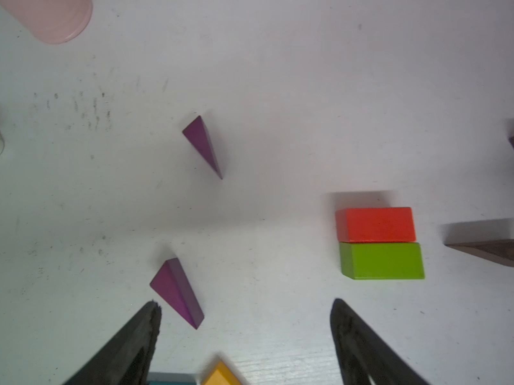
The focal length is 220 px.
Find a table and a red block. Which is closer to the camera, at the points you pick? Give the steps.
Table: pixel (274, 83), depth ≈ 26.2 cm
Red block: pixel (376, 224), depth ≈ 19.8 cm
Compare the depths: 19.8 < 26.2
Answer: red block
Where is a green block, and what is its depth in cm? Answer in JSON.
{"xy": [380, 260], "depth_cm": 19.2}
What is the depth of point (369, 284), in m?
0.215
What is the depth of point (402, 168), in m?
0.234
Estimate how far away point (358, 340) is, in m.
0.072
